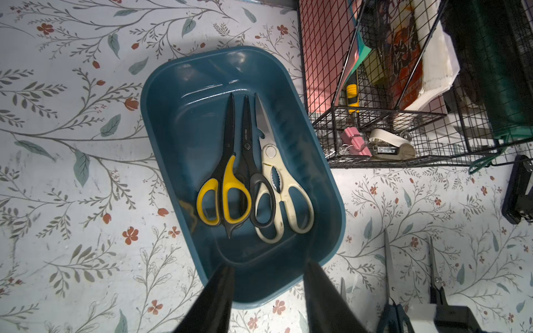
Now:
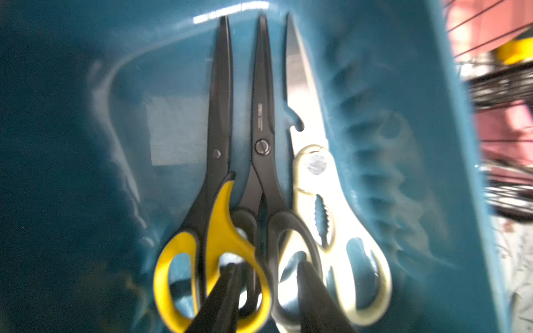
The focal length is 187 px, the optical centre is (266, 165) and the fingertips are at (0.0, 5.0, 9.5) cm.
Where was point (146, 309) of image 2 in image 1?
[192, 214]
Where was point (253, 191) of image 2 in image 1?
[243, 165]
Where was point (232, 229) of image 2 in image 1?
[233, 178]
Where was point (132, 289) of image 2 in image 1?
[186, 205]
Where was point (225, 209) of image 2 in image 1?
[231, 169]
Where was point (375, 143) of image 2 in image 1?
[293, 140]
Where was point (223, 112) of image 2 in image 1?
[231, 129]
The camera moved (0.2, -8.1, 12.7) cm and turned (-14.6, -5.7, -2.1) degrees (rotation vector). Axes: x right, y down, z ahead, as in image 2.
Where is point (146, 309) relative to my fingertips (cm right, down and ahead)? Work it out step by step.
In image 1: (192, 214)
Lens distortion: small
Corrected for the turn = (192, 214) rotated by (14.6, 5.7, 2.1) degrees = (214, 162)
Parallax in y = 162 - 309 = -147 px
Pixels from centre = 162 - 165 = -3 px
Depth = (focal length * move down - pixels from centre * move ahead) / parallax = (187 * (-8.1) - (-3) * 12.7) / (-147) = (-1514.7 - (-38.1)) / (-147) = -1476.6 / (-147) = 10.0 cm
Right of the camera ~ -6.4 cm
Down from the camera ~ 7.2 cm
From the fingertips = (right, down, depth) - fingertips = (-6.4, 7.2, 10.0) - (0.0, 5.0, 9.5) = (-6.4, 2.2, 0.5) cm
Between the fingers? no
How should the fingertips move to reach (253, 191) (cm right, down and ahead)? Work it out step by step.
In image 1: (243, 165)
Lens distortion: small
Corrected for the turn = (243, 165) rotated by (14.6, 5.7, 2.1) degrees = (262, 116)
Parallax in y = 116 - 191 = -75 px
Pixels from centre = 116 - 165 = -49 px
Depth = (focal length * move down - pixels from centre * move ahead) / parallax = (187 * (-8.1) - (-49) * 12.7) / (-75) = (-1514.7 - (-622.3)) / (-75) = -892.4 / (-75) = 11.9 cm
Right of the camera = (x - centre x) * depth / focal length = (253 - 266) * 11.9 / 187 = -0.8 cm
Down from the camera = (y - centre y) * depth / focal length = (191 - 165) * 11.9 / 187 = 1.7 cm
From the fingertips = (right, down, depth) - fingertips = (-0.8, 1.7, 11.9) - (0.0, 5.0, 9.5) = (-0.8, -3.3, 2.4) cm
Between the fingers? no
